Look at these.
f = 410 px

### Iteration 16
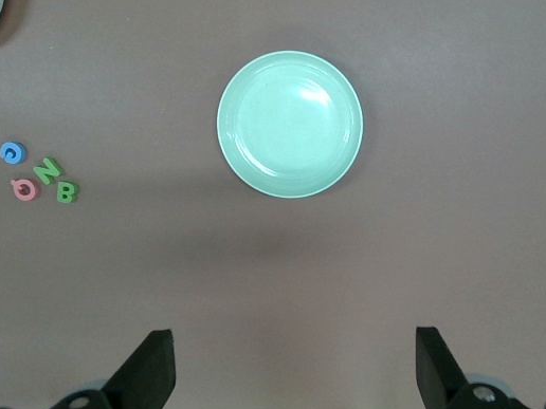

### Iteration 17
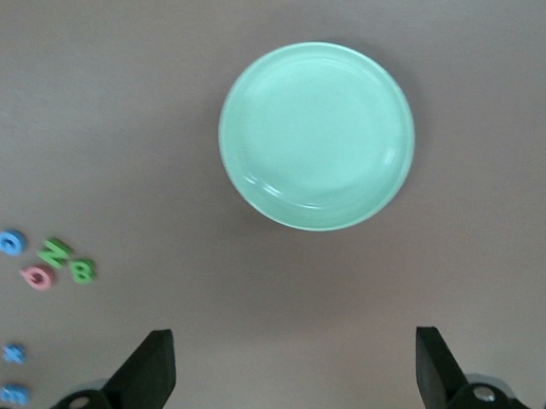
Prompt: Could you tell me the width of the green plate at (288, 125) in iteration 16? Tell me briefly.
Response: The width across the green plate at (288, 125) in iteration 16 works out to 20 cm.

